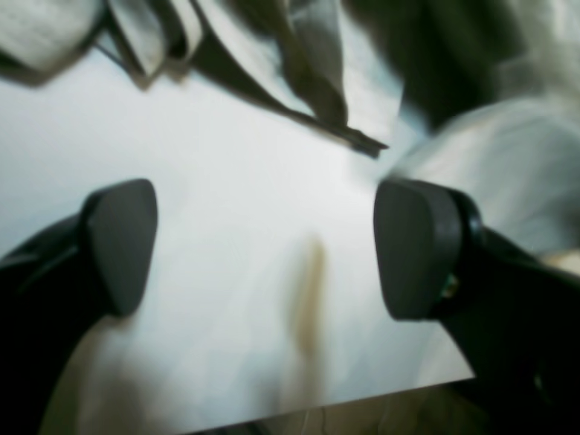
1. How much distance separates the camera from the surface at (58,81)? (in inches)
3.4 in
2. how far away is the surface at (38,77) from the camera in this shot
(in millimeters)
83 mm
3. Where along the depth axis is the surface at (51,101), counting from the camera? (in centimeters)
8.5 cm
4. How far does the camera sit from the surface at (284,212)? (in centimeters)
13.9 cm
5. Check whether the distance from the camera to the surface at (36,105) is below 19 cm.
Yes
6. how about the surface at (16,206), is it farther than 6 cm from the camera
Yes
